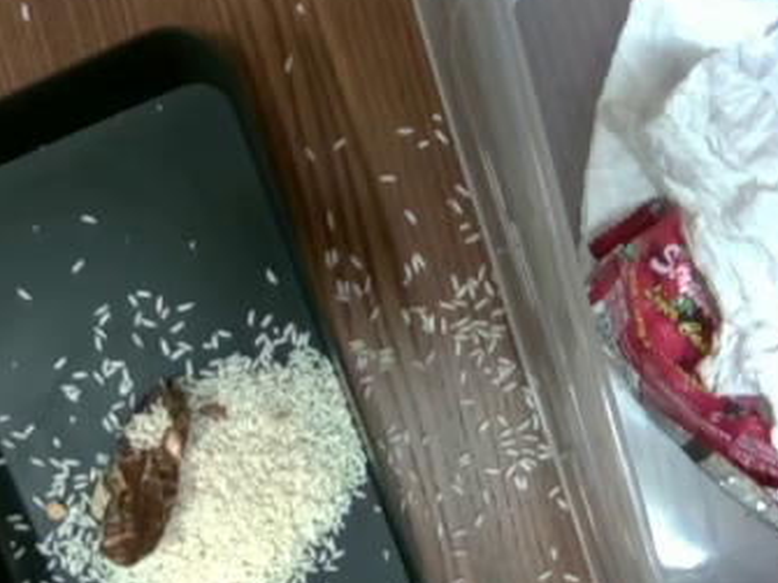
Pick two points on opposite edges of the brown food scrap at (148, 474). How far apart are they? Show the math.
True size ≈ 2.6 cm
Edge pixels: (112, 468), (178, 480)
Size in pixels = √((178 − 112)² + (480 − 468)²) = 67 px
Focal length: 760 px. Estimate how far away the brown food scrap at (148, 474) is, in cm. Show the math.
Distance from the camera = focal length × true size / size in pixels = 760 × 2.6 / 67 = 29.5 cm
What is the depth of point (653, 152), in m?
0.244
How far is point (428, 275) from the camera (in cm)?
29.5
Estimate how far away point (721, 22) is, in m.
0.254
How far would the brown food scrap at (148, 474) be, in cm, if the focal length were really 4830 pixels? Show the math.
Distance from the camera = focal length × true size / size in pixels = 4830 × 2.6 / 67 = 187.4 cm
